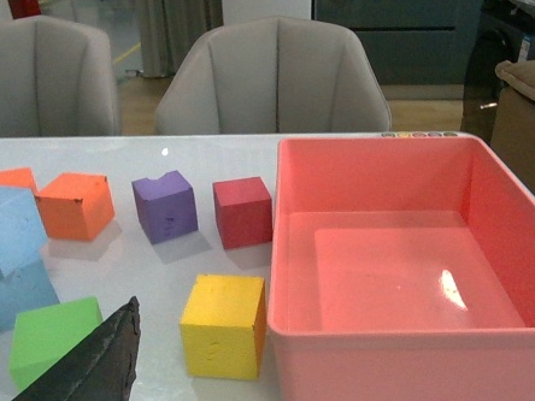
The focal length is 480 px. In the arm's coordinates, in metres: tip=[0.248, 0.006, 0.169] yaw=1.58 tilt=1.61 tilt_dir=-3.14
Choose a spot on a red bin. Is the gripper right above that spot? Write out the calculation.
Red bin: at (413, 383)
Where the gripper would land: below the image
Gap right in the image ≈ 0.079 m
Gap up in the image ≈ 0.160 m
Image right, in the arm's axes = (cos(yaw), sin(yaw)) = (cos(1.58), sin(1.58)) = (-0.009, 1.000)
Image up, in the arm's axes = (-sin(yaw), cos(yaw)) = (-1.000, -0.009)
Move = gap right × image right + gap up × image up = 0.079 × (-0.009, 1.000) + 0.160 × (-1.000, -0.009) = (-0.161, 0.078) m
Goal = tip + move = (0.248, 0.006) + (-0.161, 0.078) = (0.087, 0.084) m
Length of the move = √((-0.161)² + 0.078²) = 0.179 m
Lined up (within 0.02 m)? 0.179 ≥ 0.02, so no
